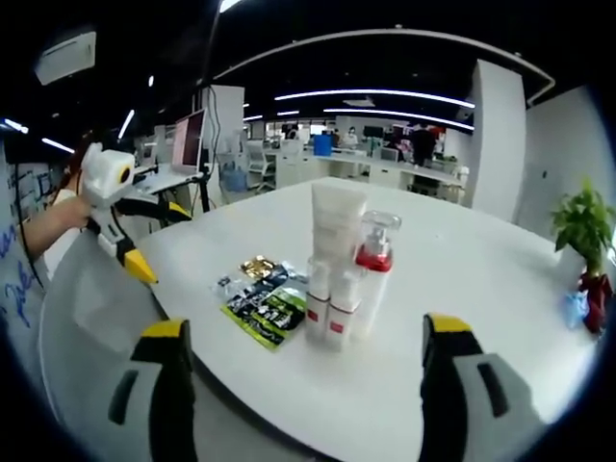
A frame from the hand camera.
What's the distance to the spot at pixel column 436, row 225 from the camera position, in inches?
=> roughly 23.2 in
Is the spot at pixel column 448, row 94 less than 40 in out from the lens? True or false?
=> false
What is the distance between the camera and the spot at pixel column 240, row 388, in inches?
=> roughly 6.4 in
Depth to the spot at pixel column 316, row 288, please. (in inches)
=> roughly 7.8 in
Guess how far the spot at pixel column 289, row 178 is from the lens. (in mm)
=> roughly 3129 mm
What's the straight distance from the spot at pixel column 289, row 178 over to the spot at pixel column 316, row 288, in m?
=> roughly 3.071 m
